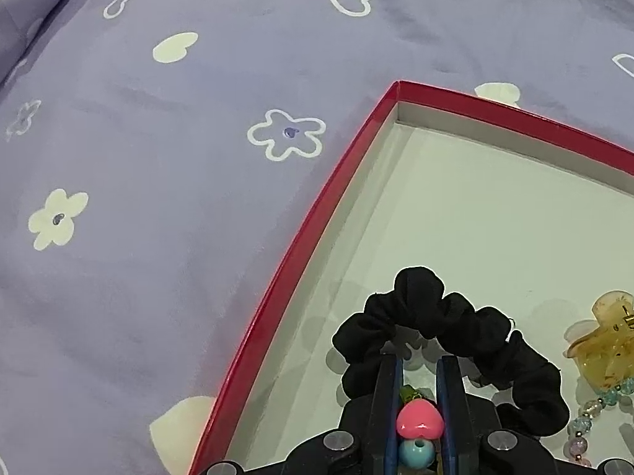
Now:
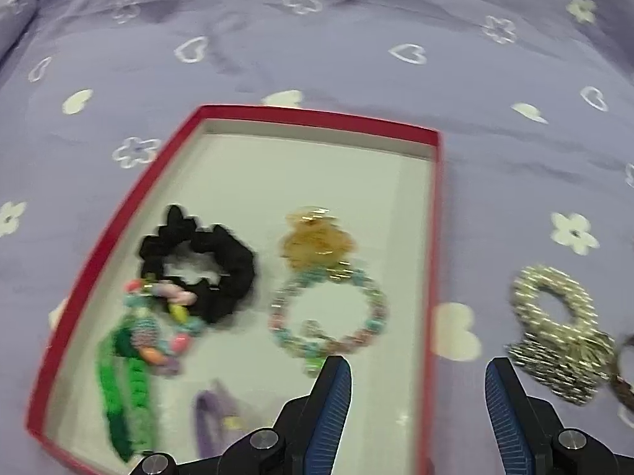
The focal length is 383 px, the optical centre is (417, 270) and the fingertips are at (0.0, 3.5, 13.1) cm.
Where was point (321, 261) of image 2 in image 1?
out of view
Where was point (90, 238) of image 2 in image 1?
[214, 282]
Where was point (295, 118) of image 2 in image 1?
[524, 125]
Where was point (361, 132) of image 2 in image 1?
[610, 165]
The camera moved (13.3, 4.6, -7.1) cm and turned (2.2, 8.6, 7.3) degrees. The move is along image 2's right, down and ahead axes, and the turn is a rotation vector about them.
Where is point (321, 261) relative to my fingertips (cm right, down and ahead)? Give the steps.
Match in image 1: out of view, so can't triangulate
Estimated depth ≈ 22.3 cm
Right of the camera = (x − centre x) × depth / focal length = (321 − 417) × 22.3 / 383 = -5.6 cm
Down from the camera = (y − centre y) × depth / focal length = (261 − 270) × 22.3 / 383 = -0.5 cm
From the fingertips = (right, down, depth) − fingertips = (-5.6, -0.5, 22.3) − (0.0, 3.5, 13.1) = (-5.6, -4.0, 9.2) cm
Is that point where the fingertips would close? no
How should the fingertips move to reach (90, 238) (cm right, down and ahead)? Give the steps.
Match in image 1: (214, 282)
Lens distortion: too large to triangulate
Estimated depth ≈ 20.0 cm
Right of the camera ≈ -23.6 cm
Down from the camera ≈ -2.4 cm
From the fingertips = (right, down, depth) − fingertips = (-23.6, -2.4, 20.0) − (0.0, 3.5, 13.1) = (-23.6, -5.9, 6.9) cm
Is that point where the fingertips would close? no
